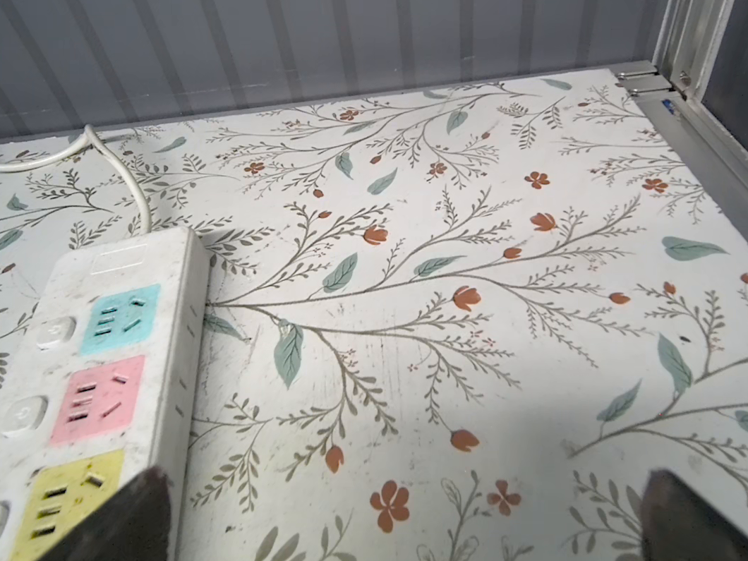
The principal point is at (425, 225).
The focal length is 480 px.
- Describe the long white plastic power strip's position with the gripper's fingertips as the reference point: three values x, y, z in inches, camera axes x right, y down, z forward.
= [-5.3, 1.1, 4.3]
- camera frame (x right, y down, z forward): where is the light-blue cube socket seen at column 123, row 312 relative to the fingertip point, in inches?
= [-5.7, -0.3, 5.9]
